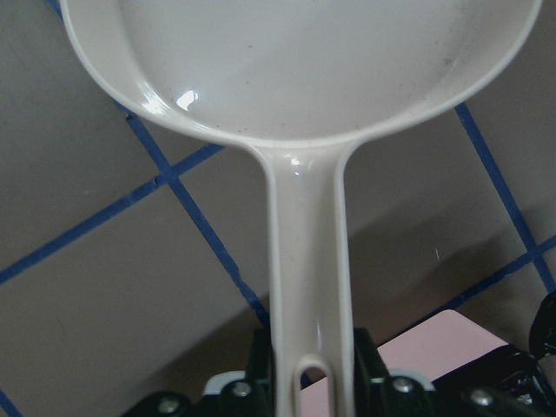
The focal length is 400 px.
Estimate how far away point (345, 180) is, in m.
0.339
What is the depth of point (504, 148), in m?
0.344
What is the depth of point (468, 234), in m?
0.355
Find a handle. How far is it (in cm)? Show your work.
Position in the image: (311, 325)
Endpoints: (303, 148), (308, 367)
Apparent size = sqrt((308 - 303)**2 + (367 - 148)**2) = 219 px
True size ~ 8.1 cm
Distance from the camera = focal length * true size / apparent size = 400 * 8.1 / 219 = 14.8 cm
